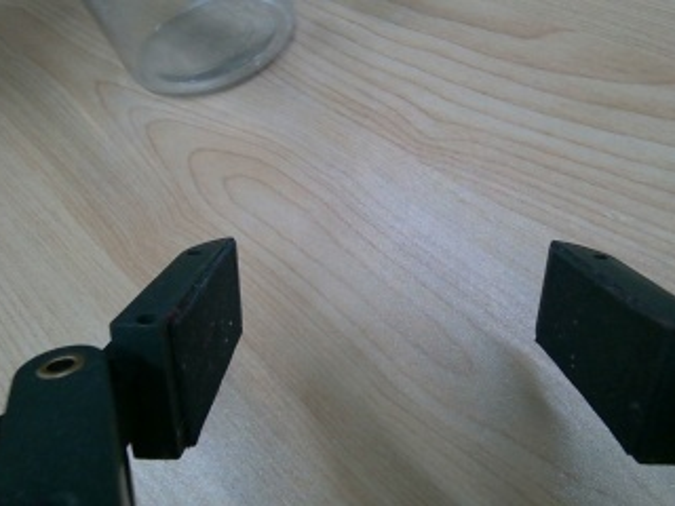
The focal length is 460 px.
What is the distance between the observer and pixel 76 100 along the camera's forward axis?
20.4 cm

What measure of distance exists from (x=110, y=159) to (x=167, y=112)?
1.15 inches

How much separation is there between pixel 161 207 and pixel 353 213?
68 millimetres

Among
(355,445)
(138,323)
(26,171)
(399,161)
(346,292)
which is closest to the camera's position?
(138,323)

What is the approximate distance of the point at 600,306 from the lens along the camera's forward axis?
75 millimetres

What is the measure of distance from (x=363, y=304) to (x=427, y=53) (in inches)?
4.29

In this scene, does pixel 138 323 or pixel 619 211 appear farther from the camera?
pixel 619 211

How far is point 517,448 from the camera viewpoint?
0.102 meters

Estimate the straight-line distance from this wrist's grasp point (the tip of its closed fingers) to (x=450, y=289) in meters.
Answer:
0.023

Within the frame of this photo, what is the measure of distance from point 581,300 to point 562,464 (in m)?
0.042

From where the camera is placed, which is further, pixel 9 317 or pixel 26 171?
pixel 26 171

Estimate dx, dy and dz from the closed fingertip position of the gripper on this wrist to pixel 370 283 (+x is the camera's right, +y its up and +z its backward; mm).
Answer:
(-3, -2, -18)

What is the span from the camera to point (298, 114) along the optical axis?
0.566ft

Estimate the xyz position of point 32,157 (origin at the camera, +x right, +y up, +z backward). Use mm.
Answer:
(-124, 39, -189)

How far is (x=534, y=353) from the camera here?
112 millimetres

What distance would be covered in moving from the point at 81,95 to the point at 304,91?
10.4 centimetres

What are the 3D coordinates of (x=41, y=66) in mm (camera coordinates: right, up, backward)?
(-143, 90, -225)

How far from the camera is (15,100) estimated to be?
213mm

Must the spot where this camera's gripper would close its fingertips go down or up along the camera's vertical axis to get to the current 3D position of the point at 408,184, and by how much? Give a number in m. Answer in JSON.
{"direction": "up", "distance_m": 0.028}

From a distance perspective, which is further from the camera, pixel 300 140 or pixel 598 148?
pixel 300 140

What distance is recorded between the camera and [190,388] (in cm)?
7.2

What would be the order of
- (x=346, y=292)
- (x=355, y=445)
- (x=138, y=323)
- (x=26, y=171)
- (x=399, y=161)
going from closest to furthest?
(x=138, y=323) < (x=355, y=445) < (x=346, y=292) < (x=399, y=161) < (x=26, y=171)

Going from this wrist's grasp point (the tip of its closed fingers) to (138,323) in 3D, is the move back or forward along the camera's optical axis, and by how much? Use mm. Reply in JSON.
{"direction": "back", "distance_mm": 47}

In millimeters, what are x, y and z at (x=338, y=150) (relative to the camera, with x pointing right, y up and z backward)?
(1, 36, -159)

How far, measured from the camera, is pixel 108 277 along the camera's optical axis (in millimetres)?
149

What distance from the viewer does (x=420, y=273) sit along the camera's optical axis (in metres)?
0.129

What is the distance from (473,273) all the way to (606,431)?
0.160 feet
